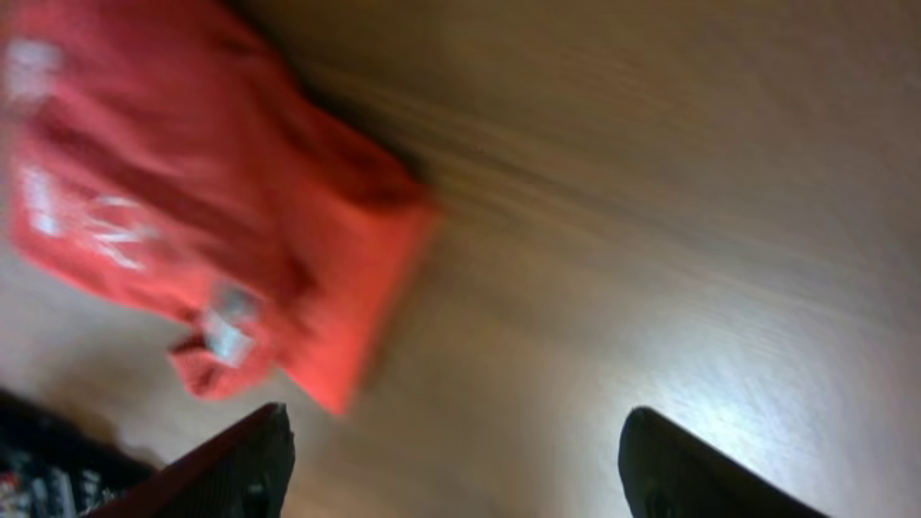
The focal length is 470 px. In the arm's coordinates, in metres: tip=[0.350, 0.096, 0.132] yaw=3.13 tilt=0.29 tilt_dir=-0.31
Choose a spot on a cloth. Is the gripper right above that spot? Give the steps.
Cloth: at (212, 206)
Spot straight below the gripper: (539, 233)
Gap right in the image ≈ -0.145 m
Gap up in the image ≈ 0.013 m
Image right, in the arm's axes = (cos(yaw), sin(yaw)) = (cos(3.13), sin(3.13)) = (-1.000, 0.012)
Image up, in the arm's axes = (-sin(yaw), cos(yaw)) = (-0.012, -1.000)
Move = gap right × image right + gap up × image up = -0.145 × (-1.000, 0.012) + 0.013 × (-0.012, -1.000) = (0.145, -0.015) m
Target = tip + move = (0.350, 0.096) + (0.145, -0.015) = (0.495, 0.081) m
Distance to move = √(0.145² + (-0.015)²) = 0.146 m
Lined up (within 0.02 m)? 0.146 ≥ 0.02, so no
